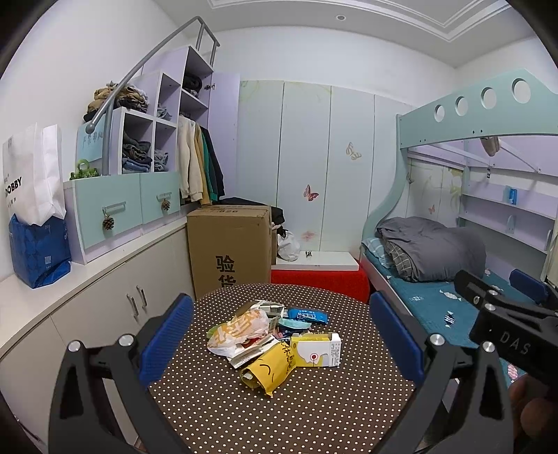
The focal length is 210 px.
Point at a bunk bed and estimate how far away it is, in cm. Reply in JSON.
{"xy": [435, 304], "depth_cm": 94.2}
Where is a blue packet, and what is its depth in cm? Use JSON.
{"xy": [307, 315], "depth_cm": 48.0}
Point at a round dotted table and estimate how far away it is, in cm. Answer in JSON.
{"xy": [314, 401], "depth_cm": 26.7}
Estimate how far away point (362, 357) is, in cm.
36.0
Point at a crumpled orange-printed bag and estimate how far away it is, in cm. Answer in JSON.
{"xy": [241, 328], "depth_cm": 37.3}
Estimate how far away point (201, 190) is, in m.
1.267
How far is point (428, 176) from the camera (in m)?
1.642
